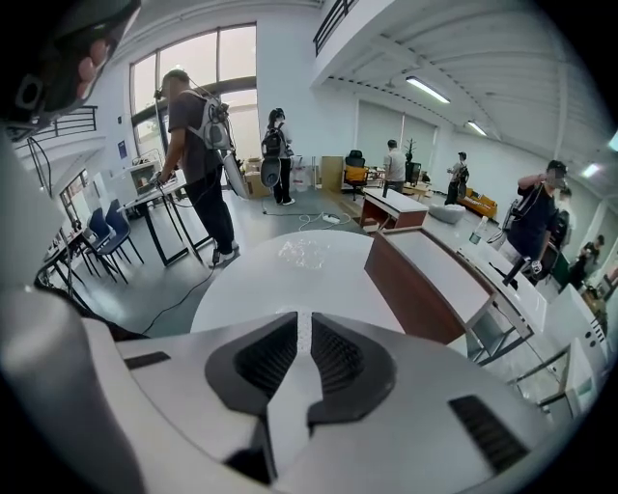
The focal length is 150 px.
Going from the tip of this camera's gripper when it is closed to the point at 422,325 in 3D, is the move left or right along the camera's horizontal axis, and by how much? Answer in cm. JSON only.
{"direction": "right", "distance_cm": 17.7}

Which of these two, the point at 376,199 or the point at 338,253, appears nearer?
the point at 338,253

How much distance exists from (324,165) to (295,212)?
2.120 metres

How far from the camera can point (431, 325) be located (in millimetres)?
150

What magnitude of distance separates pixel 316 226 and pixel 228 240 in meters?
1.096

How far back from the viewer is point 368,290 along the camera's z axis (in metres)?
0.268

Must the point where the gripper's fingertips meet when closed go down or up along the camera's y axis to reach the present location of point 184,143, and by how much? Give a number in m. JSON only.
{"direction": "up", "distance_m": 0.757}

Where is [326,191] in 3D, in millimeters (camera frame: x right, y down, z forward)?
(501, -1308, 3545)

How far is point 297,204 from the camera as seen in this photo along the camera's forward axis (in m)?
2.631

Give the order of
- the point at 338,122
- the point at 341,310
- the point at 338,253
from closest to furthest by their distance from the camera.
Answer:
the point at 341,310, the point at 338,253, the point at 338,122

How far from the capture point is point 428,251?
218mm

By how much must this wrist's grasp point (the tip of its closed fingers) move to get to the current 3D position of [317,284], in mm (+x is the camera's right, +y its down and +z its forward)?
(27, 29, 178)

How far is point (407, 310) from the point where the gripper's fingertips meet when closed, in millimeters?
198

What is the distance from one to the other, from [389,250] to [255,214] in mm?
2350

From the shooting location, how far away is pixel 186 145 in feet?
2.399

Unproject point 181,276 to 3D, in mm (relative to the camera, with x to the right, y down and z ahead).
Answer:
(-1232, 326, 1147)

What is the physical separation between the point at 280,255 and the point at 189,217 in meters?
2.860

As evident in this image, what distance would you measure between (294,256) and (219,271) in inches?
48.16

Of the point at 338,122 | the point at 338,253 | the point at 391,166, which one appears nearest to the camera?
the point at 338,253

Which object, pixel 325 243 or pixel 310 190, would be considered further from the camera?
pixel 310 190

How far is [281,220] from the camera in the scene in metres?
2.103

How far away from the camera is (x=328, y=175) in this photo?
147.53 inches

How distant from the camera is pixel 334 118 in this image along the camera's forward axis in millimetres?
2958

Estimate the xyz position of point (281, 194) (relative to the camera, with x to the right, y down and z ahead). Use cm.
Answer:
(-46.2, -88.4, 254.0)

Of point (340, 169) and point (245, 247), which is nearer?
point (245, 247)

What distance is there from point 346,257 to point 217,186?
1.187 m

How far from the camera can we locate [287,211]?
7.703 ft
